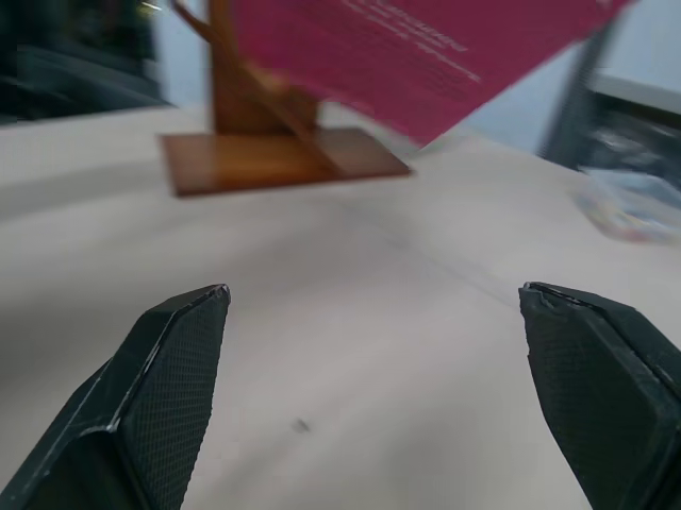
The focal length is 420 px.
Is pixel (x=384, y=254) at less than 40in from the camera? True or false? True.
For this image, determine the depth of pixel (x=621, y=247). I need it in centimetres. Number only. 45.4
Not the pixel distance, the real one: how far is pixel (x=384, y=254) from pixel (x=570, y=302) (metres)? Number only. 0.316
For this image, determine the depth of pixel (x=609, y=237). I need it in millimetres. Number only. 470
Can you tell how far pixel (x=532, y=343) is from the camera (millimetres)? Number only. 94
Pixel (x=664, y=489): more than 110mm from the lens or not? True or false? False.
